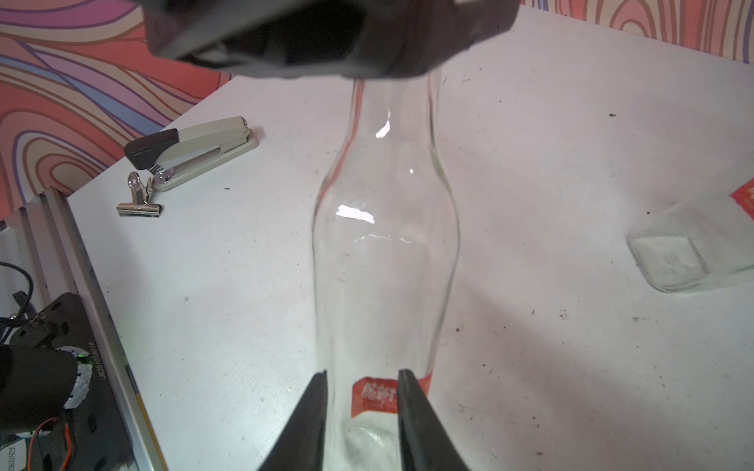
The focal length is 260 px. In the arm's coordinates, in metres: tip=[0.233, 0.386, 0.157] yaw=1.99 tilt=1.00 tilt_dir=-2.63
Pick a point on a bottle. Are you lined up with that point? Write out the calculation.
Bottle: pixel (676, 260)
Spot straight below the gripper: (388, 393)
Error right in the image ≈ 0.255 m
Error up in the image ≈ 0.095 m
Image right, in the arm's axes = (cos(yaw), sin(yaw)) = (cos(1.99), sin(1.99)) = (-0.407, 0.913)
Image up, in the arm's axes = (-sin(yaw), cos(yaw)) = (-0.913, -0.407)
Move = error right × image right + error up × image up = 0.255 × (-0.407, 0.913) + 0.095 × (-0.913, -0.407) = (-0.191, 0.194) m
Target = tip + move = (0.233, 0.386) + (-0.191, 0.194) = (0.042, 0.580) m
Length of the move = √((-0.191)² + 0.194²) = 0.272 m
Lined up (within 0.02 m)? 0.272 ≥ 0.02, so no
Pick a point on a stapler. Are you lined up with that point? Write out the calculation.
Stapler: pixel (176, 154)
Spot straight below the gripper: (388, 393)
Error right in the image ≈ -0.259 m
Error up in the image ≈ 0.248 m
Image right, in the arm's axes = (cos(yaw), sin(yaw)) = (cos(1.99), sin(1.99)) = (-0.407, 0.913)
Image up, in the arm's axes = (-sin(yaw), cos(yaw)) = (-0.913, -0.407)
Move = error right × image right + error up × image up = -0.259 × (-0.407, 0.913) + 0.248 × (-0.913, -0.407) = (-0.121, -0.337) m
Target = tip + move = (0.233, 0.386) + (-0.121, -0.337) = (0.112, 0.049) m
Length of the move = √((-0.121)² + (-0.337)²) = 0.358 m
Lined up (within 0.02 m)? 0.358 ≥ 0.02, so no
